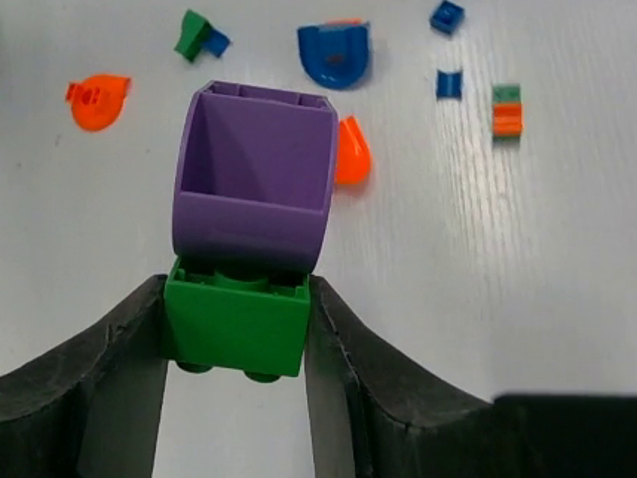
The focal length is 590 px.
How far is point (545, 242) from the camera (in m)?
0.334
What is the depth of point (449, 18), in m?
0.368
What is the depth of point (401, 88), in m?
0.378
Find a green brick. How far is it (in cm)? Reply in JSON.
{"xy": [238, 325], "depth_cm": 12.3}
